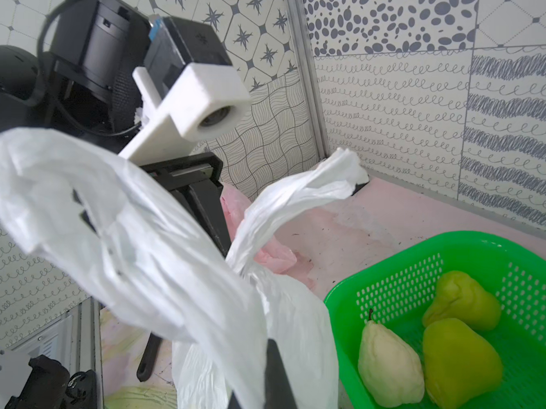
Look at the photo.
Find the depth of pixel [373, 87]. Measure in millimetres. approx. 622 mm
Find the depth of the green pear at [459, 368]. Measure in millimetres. approx. 308 mm
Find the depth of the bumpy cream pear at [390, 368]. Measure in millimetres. approx. 317 mm
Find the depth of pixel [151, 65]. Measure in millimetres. approx. 130 mm
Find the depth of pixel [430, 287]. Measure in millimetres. approx. 410 mm
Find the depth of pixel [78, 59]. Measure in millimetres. approx. 181 mm
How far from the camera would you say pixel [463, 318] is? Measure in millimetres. approx. 357 mm
